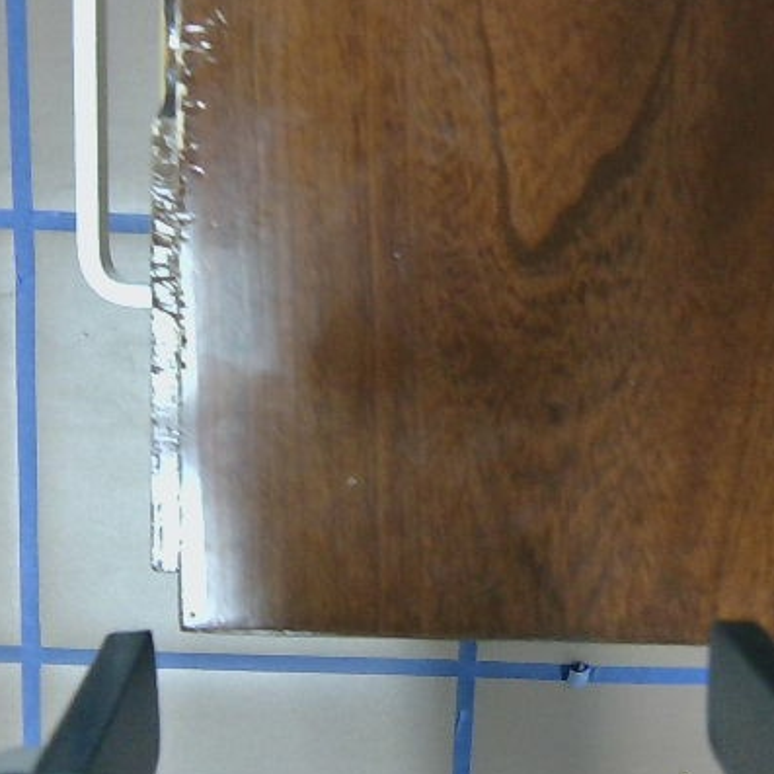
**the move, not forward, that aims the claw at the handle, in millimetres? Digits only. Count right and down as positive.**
(-101, -80)

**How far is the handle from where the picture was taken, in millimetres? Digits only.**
307

